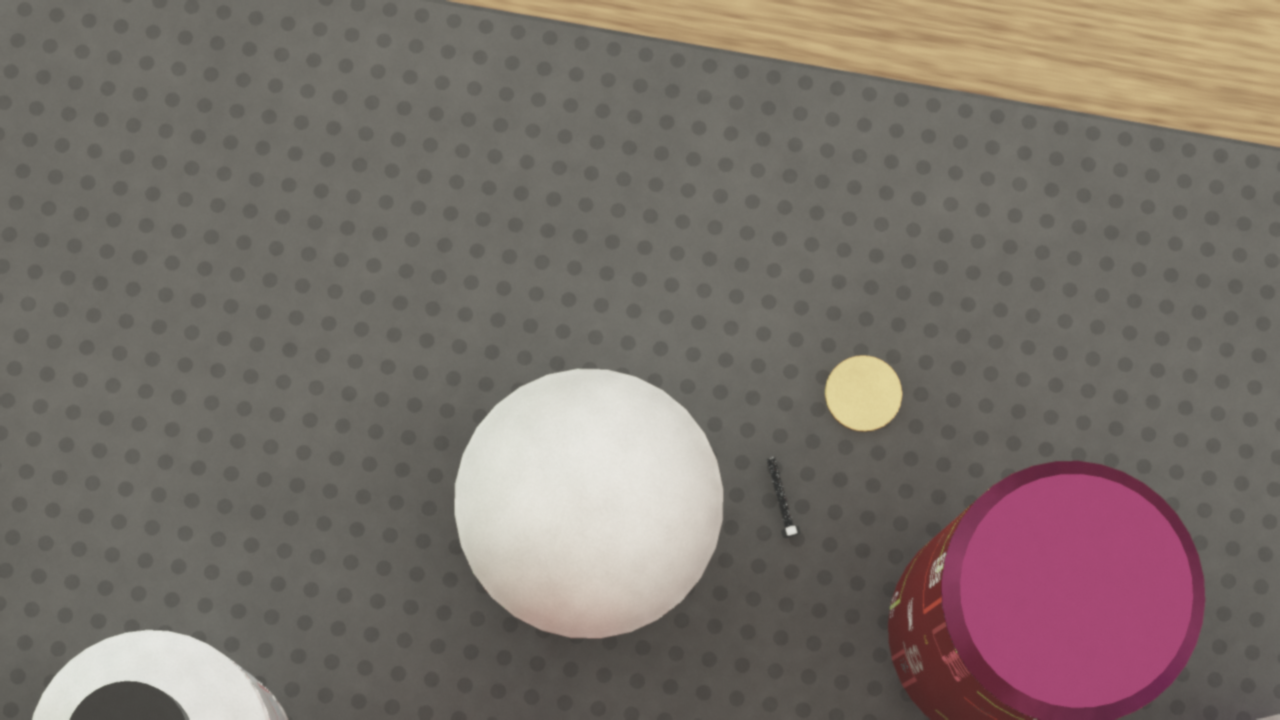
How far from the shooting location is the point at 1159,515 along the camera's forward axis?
732mm

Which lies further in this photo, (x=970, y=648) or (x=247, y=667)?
(x=247, y=667)

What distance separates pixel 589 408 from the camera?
787 mm

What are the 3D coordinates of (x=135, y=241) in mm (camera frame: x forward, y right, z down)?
(860, -147, -35)

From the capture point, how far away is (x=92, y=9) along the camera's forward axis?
0.871m

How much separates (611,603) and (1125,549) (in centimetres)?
14.1

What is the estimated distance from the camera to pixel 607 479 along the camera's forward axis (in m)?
0.777

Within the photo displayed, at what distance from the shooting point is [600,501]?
2.546ft

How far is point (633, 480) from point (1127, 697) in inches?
5.63

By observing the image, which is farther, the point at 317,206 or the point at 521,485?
the point at 317,206

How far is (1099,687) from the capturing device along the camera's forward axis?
72.4 cm

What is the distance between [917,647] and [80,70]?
30.0cm

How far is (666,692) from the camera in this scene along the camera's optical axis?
33.13 inches

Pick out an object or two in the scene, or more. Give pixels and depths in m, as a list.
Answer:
- coin (863,393): 0.857 m
- can (1049,601): 0.727 m

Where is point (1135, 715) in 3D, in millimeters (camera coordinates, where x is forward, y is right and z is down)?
(845, 142, 102)

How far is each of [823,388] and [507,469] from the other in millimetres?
118

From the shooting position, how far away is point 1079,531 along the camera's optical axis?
0.731m

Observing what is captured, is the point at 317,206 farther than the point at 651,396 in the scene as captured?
Yes
